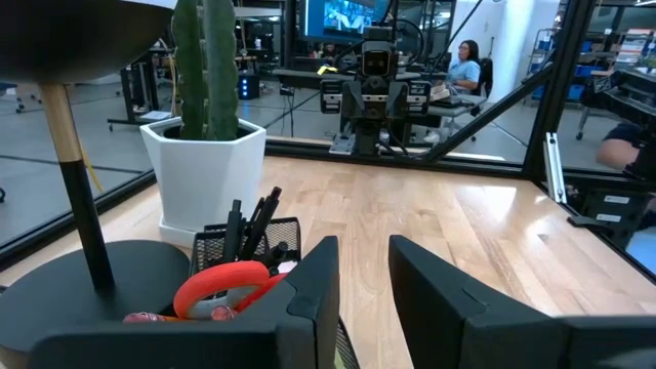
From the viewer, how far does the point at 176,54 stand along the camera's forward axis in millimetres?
359

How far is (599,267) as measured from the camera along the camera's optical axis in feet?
1.361

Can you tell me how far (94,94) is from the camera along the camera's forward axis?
17.380 feet

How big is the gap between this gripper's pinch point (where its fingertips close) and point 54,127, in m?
0.252

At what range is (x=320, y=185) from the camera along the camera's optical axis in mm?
622

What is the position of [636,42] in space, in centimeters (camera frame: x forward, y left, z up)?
(421.6, -391.0, 186.2)

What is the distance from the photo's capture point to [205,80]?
363 millimetres

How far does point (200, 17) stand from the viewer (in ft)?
1.126

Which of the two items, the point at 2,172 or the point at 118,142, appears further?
the point at 118,142

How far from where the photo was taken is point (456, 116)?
1123mm

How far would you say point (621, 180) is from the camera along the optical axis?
67.8 cm

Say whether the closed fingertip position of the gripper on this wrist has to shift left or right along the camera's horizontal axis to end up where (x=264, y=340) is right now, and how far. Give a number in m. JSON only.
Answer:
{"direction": "left", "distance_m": 0.017}

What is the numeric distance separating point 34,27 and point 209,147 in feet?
0.618

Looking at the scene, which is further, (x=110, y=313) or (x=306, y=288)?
(x=110, y=313)

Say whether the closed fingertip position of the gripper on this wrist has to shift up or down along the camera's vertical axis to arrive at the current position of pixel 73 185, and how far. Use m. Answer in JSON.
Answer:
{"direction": "up", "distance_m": 0.021}

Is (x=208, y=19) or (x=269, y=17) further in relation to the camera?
(x=269, y=17)

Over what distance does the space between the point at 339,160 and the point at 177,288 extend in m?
0.503

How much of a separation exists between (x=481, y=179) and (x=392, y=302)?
0.457 meters

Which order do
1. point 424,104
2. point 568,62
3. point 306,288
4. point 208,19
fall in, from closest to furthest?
point 306,288, point 208,19, point 424,104, point 568,62

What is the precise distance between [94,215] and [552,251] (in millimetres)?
528

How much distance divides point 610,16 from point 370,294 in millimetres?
6048

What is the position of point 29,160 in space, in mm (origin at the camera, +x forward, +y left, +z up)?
(3016, 2770, 253)

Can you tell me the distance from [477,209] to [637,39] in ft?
18.113

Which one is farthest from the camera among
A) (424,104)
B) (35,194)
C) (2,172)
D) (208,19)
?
(2,172)

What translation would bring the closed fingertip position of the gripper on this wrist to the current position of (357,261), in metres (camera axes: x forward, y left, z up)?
(0.290, -0.022, -0.070)

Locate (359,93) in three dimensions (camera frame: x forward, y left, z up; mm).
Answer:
(532, -46, 151)

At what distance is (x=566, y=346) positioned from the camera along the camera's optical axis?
3.6 cm
